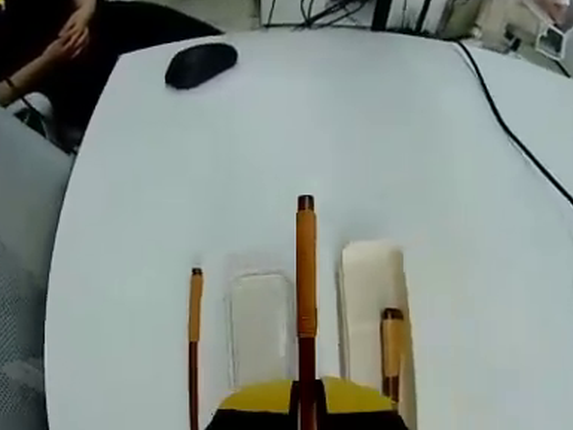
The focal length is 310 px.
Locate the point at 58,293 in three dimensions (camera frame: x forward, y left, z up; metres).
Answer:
(0.238, 0.220, -0.070)

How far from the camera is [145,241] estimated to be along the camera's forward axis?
265 mm

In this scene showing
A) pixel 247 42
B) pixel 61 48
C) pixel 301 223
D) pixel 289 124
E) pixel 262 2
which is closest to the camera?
pixel 301 223

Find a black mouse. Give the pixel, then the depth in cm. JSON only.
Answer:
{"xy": [201, 64], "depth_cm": 35.8}

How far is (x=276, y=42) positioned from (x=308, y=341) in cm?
42.6

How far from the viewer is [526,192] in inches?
11.70

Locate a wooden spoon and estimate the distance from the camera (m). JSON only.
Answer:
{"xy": [392, 342], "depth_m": 0.214}

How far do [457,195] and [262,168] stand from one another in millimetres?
200

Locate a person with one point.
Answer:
[31,18]

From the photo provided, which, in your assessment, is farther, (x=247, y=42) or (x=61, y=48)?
(x=61, y=48)

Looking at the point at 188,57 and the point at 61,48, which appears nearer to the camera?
the point at 188,57

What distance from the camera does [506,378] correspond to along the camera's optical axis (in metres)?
0.202

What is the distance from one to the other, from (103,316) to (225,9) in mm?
2407

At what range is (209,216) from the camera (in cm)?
27.7

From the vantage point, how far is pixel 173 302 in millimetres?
239

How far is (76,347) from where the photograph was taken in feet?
0.706

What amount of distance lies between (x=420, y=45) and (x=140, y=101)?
0.433 metres

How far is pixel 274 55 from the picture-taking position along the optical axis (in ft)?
1.302

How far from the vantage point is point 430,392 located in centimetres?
20.3

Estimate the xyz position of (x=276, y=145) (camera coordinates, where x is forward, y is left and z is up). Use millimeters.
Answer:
(316, 11, 72)
